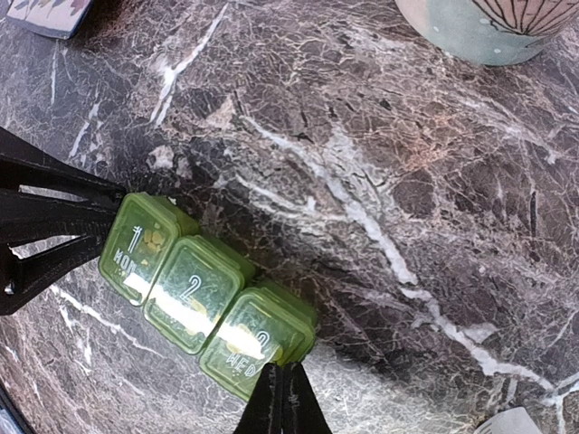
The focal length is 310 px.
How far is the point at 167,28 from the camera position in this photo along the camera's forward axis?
138 millimetres

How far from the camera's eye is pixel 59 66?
6.69 inches

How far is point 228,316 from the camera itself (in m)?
0.099

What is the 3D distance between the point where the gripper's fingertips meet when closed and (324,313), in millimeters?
31

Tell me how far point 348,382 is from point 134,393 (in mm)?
124

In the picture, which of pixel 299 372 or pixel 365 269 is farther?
pixel 365 269

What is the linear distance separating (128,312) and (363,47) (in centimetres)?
16.7

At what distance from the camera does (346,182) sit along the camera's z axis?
112 millimetres

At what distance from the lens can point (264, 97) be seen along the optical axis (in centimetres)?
12.1

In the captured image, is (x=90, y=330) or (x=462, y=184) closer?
(x=462, y=184)

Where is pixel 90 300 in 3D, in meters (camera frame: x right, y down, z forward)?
(-0.112, 0.049, 0.155)

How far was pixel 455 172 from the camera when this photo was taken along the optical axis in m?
0.100

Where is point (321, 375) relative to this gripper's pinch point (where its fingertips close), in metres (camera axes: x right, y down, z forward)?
(0.016, 0.013, 0.021)

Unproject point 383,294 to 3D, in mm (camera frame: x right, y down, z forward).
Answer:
(38, 28, 108)

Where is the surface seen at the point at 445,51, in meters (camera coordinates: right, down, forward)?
(0.065, -0.066, 0.099)

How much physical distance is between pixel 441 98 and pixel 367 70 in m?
0.031

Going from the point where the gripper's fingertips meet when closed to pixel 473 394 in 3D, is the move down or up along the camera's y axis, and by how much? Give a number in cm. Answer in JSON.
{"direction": "down", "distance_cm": 2.0}

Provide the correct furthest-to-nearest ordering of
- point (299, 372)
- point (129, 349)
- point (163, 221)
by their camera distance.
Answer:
point (129, 349) > point (163, 221) > point (299, 372)

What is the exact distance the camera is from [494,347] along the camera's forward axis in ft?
0.308

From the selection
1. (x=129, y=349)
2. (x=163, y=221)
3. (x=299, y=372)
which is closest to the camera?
(x=299, y=372)

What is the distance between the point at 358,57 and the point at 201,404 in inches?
6.85

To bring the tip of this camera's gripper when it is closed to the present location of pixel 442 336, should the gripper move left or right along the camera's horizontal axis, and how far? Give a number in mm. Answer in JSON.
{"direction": "right", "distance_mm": 61}

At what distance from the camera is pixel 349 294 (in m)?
0.112

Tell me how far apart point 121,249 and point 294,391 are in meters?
0.083

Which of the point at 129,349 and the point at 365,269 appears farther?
the point at 129,349

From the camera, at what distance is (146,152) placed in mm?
140

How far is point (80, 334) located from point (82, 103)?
147mm
